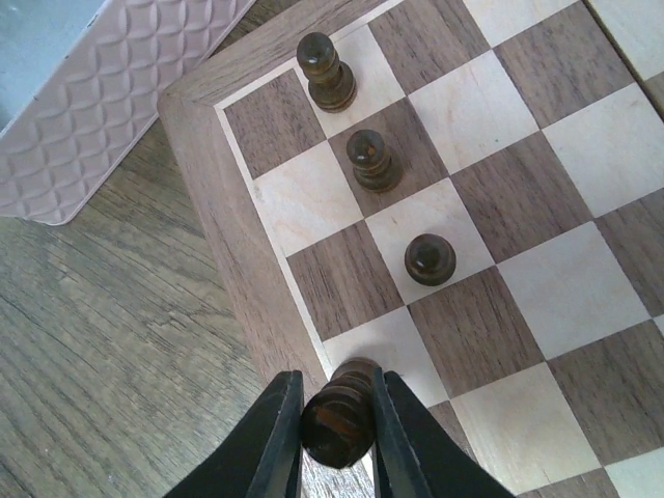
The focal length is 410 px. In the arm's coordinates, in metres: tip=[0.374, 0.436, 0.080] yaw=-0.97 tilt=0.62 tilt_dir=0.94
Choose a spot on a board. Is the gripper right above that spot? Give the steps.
Board: at (524, 132)
Spot straight below the gripper: (336, 395)
Gap right in the picture ≈ 0.052 m
Gap up in the picture ≈ 0.074 m
Picture right, in the arm's axes = (cos(yaw), sin(yaw)) = (cos(-0.97), sin(-0.97)) = (0.565, -0.825)
Picture up, in the arm's axes = (-sin(yaw), cos(yaw)) = (0.825, 0.565)
Move = gap right × picture right + gap up × picture up = 0.052 × (0.565, -0.825) + 0.074 × (0.825, 0.565) = (0.090, -0.001) m
Goal = tip + move = (0.374, 0.436) + (0.090, -0.001) = (0.464, 0.435) m
Distance to move = √(0.090² + (-0.001)²) = 0.090 m
Lined up (within 0.02 m)? 0.090 ≥ 0.02, so no
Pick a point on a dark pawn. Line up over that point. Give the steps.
Dark pawn: at (333, 88)
Spot straight below the gripper: (336, 395)
Gap right in the picture ≈ -0.004 m
Gap up in the picture ≈ 0.089 m
Picture right, in the arm's axes = (cos(yaw), sin(yaw)) = (cos(-0.97), sin(-0.97)) = (0.565, -0.825)
Picture up, in the arm's axes = (-sin(yaw), cos(yaw)) = (0.825, 0.565)
Move = gap right × picture right + gap up × picture up = -0.004 × (0.565, -0.825) + 0.089 × (0.825, 0.565) = (0.071, 0.054) m
Goal = tip + move = (0.374, 0.436) + (0.071, 0.054) = (0.445, 0.490) m
Distance to move = √(0.071² + 0.054²) = 0.089 m
Lined up already (within 0.02 m)? 0.089 ≥ 0.02, so no
